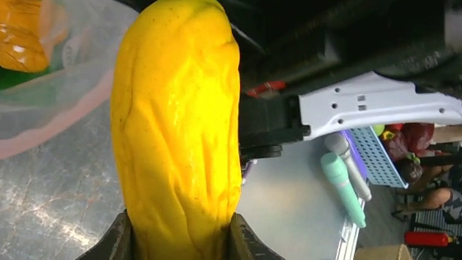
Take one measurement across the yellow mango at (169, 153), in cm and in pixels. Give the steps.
Actual span ≈ 4.1 cm
Edges: (114, 154), (238, 152)
Span in the image = √((238 − 114)² + (154 − 152)²) = 124 px
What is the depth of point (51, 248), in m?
0.35
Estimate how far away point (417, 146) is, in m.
0.82
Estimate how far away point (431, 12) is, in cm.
9.7
